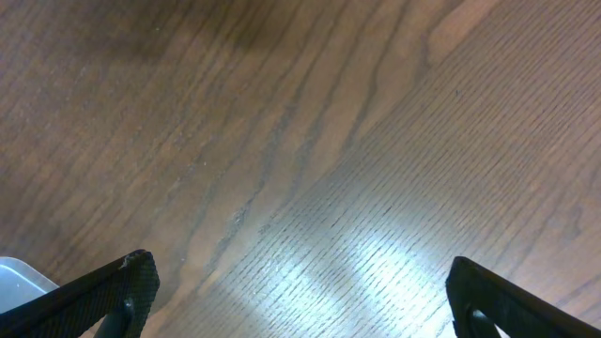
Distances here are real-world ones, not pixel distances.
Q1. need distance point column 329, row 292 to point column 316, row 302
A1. 12mm

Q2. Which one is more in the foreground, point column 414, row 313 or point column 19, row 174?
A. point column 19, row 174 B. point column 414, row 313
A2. A.

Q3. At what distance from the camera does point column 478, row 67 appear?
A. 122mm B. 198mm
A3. B.

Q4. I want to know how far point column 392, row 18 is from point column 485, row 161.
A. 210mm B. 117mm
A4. B.

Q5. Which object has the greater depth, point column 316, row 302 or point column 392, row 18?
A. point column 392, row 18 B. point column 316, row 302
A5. B.

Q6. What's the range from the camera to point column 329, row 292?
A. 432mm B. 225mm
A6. B.

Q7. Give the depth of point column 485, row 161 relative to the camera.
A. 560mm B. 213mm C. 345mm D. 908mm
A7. B.

